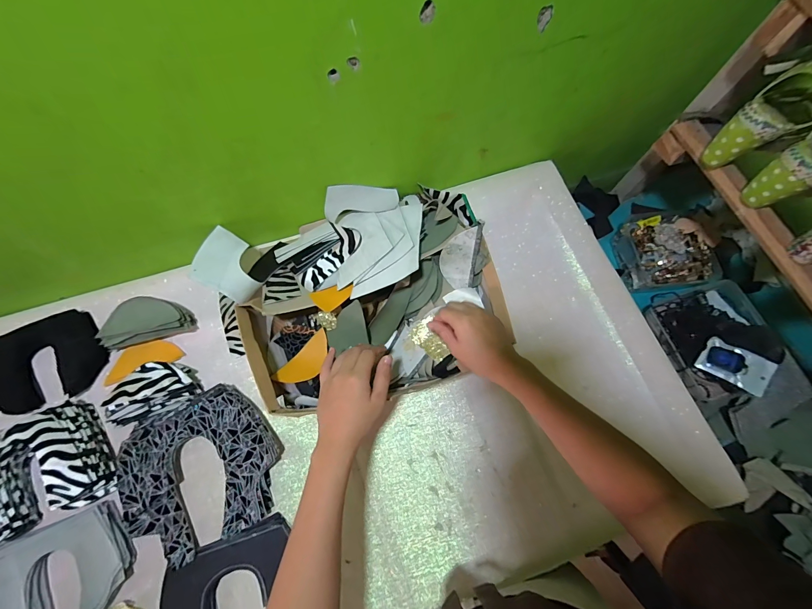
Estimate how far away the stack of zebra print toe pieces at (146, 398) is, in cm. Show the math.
Endpoints: (102, 408), (195, 372)
True size ≈ 14.6 cm
Size in pixels = √((195 - 102)² + (408 - 372)²) = 100 px
Focal length ≈ 340 px
Depth = focal length · true size / size in pixels = 340 · 14.6 / 100 = 49.6 cm
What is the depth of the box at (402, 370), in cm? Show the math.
Endpoints: (257, 388), (491, 262)
True size ≈ 40.1 cm
Size in pixels = √((491 - 257)² + (388 - 262)²) = 266 px
Depth = focal length · true size / size in pixels = 340 · 40.1 / 266 = 51.3 cm
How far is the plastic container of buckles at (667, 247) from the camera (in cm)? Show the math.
Endpoints: (614, 249), (713, 249)
True size ≈ 20.7 cm
Size in pixels = 713 - 614 = 99 px
Depth = focal length · true size / size in pixels = 340 · 20.7 / 99 = 71.1 cm
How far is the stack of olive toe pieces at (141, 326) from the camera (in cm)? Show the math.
Endpoints: (96, 336), (192, 312)
True size ≈ 15.4 cm
Size in pixels = √((192 - 96)² + (336 - 312)²) = 99 px
Depth = focal length · true size / size in pixels = 340 · 15.4 / 99 = 52.9 cm
